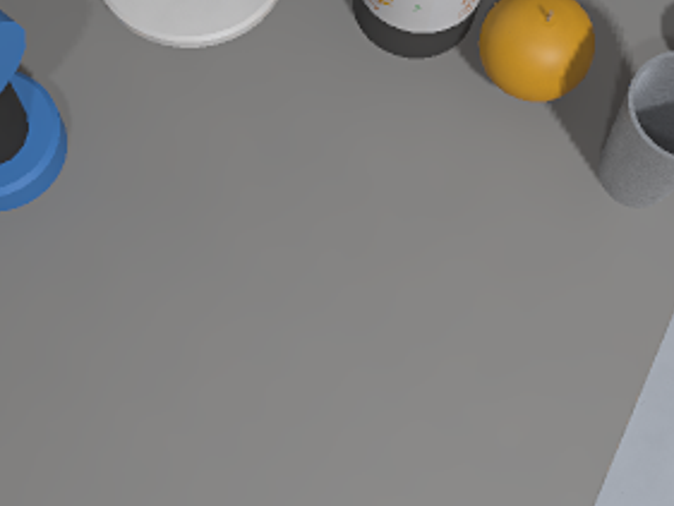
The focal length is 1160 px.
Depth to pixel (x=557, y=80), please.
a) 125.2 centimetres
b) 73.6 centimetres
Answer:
b
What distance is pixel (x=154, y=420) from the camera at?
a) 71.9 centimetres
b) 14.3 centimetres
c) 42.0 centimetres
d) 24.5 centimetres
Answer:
a
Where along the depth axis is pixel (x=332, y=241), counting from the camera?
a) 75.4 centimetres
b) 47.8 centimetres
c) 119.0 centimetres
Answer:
a
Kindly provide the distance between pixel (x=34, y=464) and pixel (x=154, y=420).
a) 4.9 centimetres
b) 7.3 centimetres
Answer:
b
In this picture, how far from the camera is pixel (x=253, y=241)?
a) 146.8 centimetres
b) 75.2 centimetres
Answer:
b
